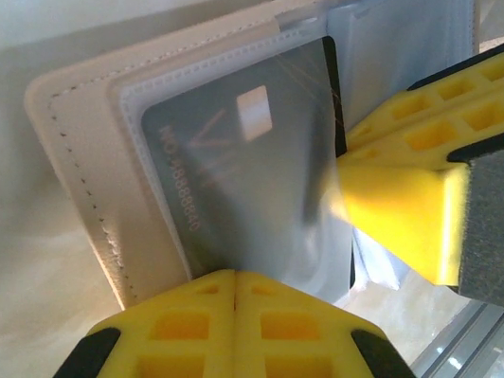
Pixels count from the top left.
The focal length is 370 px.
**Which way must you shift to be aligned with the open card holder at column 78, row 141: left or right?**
left

